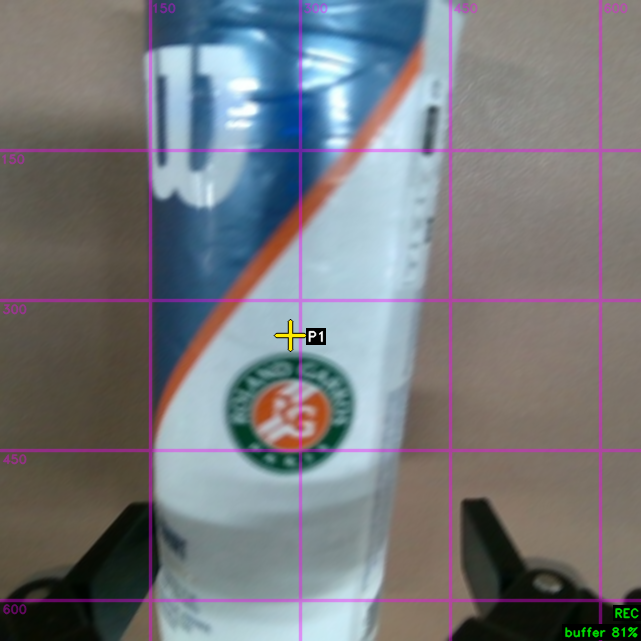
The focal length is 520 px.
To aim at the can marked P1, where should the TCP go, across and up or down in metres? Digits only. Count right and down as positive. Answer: [-0.001, -0.063]
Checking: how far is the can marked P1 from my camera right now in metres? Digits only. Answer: 0.106
